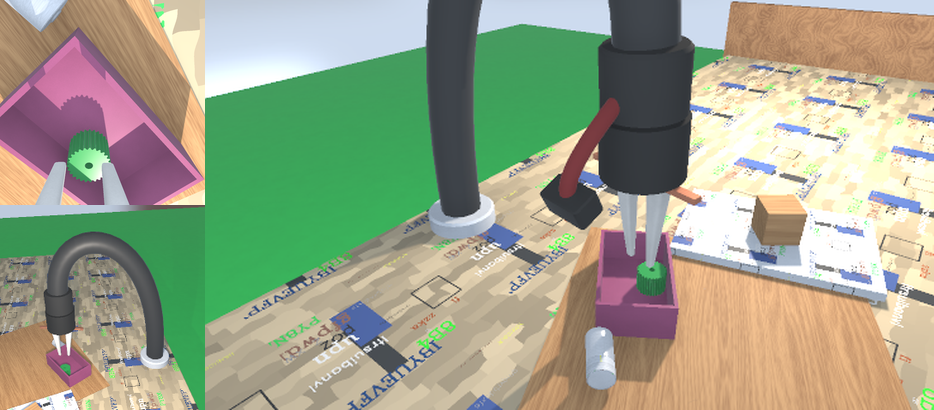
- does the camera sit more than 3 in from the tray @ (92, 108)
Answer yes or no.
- Yes.
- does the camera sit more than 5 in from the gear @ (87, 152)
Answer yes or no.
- Yes.
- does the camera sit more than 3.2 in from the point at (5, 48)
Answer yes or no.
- Yes.
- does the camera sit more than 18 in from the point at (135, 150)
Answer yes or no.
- No.
